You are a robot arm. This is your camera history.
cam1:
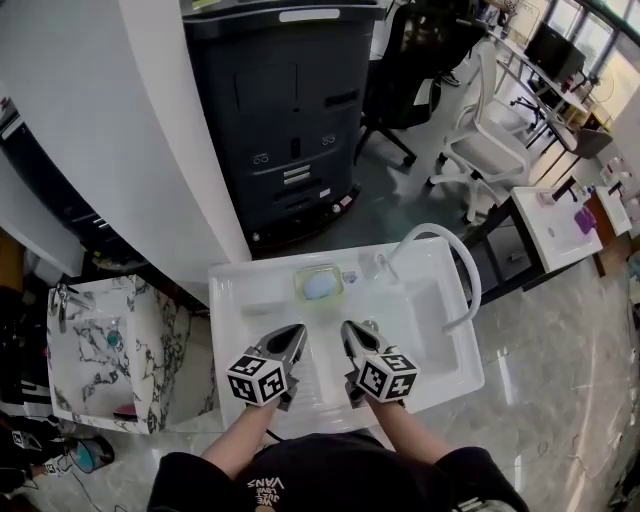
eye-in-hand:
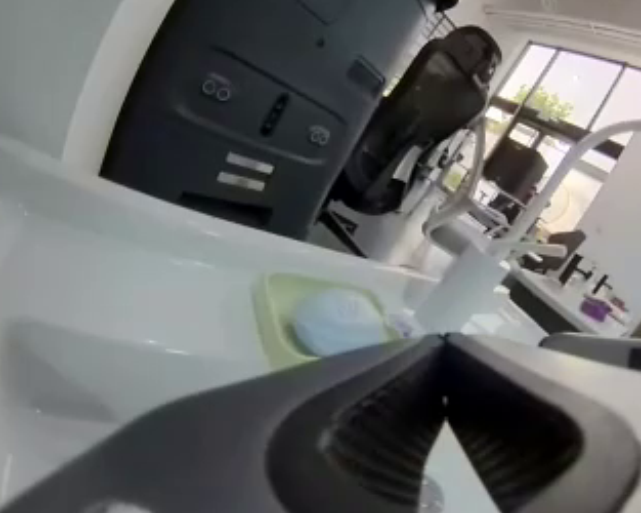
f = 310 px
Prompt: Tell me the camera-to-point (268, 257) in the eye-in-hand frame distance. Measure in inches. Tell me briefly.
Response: 11.0 inches.

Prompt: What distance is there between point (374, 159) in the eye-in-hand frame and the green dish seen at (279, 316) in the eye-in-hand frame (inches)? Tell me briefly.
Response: Close to 38.3 inches.

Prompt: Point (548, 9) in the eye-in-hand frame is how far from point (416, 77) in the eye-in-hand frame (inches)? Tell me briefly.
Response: It comes to 226.6 inches.

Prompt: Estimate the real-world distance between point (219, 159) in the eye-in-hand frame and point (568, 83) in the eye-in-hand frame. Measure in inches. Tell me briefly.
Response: Straight line: 236.7 inches.

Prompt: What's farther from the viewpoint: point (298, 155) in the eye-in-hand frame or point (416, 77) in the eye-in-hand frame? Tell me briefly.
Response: The farther one is point (416, 77) in the eye-in-hand frame.

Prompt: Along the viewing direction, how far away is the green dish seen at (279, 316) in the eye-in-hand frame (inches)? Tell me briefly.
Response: The camera is 9.6 inches from the green dish seen at (279, 316) in the eye-in-hand frame.

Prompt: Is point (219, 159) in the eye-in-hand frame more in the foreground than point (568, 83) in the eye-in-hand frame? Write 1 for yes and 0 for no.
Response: 1

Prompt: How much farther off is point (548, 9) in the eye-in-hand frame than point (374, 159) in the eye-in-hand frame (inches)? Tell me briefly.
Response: My estimate is 87.7 inches.

